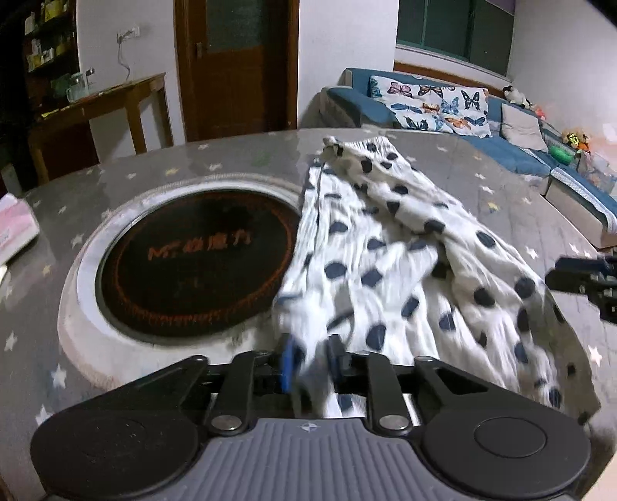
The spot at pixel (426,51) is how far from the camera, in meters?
2.03 metres
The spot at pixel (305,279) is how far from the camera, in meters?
0.22 metres
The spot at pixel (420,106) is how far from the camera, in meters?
1.77 metres
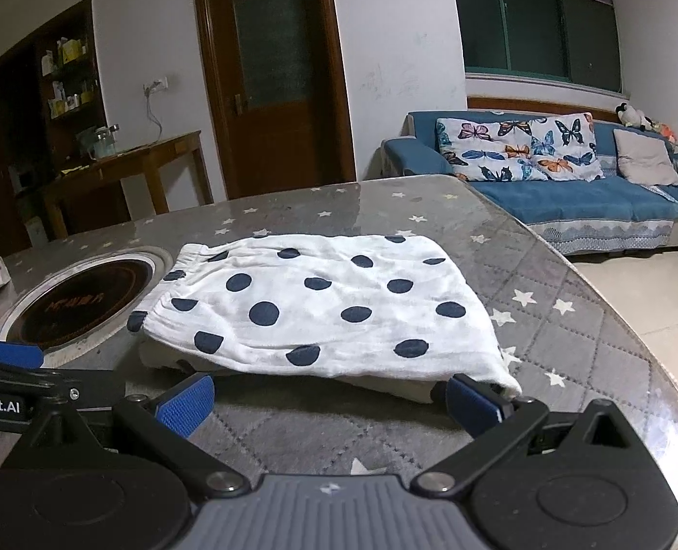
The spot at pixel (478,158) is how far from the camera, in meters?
1.82 metres
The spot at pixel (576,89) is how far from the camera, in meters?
2.22 metres
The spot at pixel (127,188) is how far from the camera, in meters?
2.25 metres
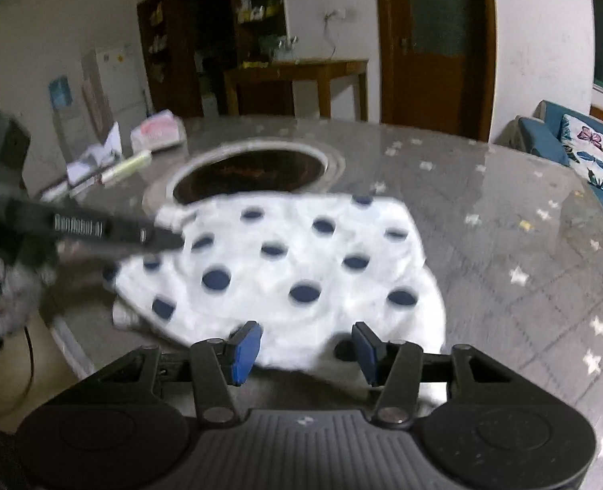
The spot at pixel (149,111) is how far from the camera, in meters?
3.22 metres
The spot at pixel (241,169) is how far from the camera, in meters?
0.47 metres
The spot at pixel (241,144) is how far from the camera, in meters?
0.58 metres
